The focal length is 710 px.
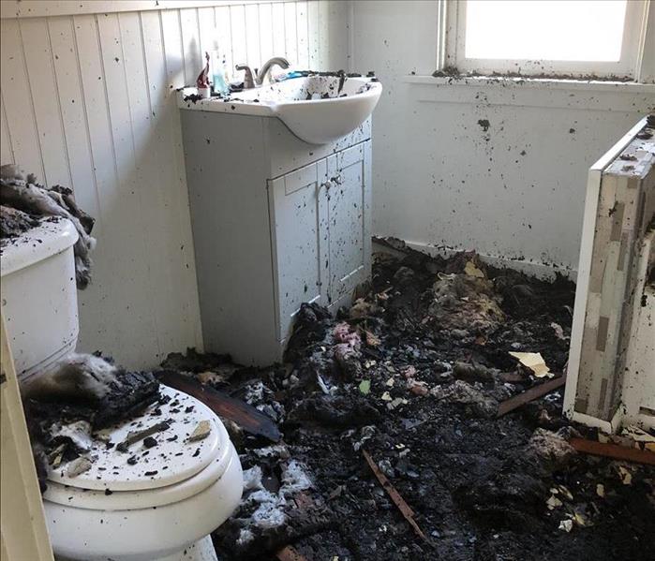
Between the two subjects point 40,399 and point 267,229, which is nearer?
point 40,399

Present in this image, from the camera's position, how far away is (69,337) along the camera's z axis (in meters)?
1.69

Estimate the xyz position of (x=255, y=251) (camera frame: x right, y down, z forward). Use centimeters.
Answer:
(-25, -10, 244)

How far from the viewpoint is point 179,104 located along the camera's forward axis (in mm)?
2355

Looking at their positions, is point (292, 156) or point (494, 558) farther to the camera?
point (292, 156)

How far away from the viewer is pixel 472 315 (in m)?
2.88

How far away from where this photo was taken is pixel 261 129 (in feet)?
7.44

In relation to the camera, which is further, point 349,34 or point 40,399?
point 349,34

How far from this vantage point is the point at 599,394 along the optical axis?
213 centimetres

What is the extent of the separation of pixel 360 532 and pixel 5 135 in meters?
1.31

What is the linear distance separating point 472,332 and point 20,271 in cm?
181

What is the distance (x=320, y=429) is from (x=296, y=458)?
156 mm

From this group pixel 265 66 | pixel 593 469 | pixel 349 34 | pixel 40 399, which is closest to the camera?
pixel 40 399

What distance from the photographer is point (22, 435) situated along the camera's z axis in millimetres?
1188

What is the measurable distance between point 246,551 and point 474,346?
50.3 inches

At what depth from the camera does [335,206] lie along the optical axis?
275 cm

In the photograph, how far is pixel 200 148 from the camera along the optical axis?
2393 mm

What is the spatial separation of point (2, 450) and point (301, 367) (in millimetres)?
1415

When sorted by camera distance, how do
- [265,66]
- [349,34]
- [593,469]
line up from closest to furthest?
[593,469]
[265,66]
[349,34]

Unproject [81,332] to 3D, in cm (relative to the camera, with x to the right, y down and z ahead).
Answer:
(-73, 16, 209)

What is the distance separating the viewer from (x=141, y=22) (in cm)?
212

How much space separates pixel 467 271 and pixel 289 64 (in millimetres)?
1234

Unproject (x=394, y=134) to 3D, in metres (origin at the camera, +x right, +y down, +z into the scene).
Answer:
(0.32, -0.69, 3.32)
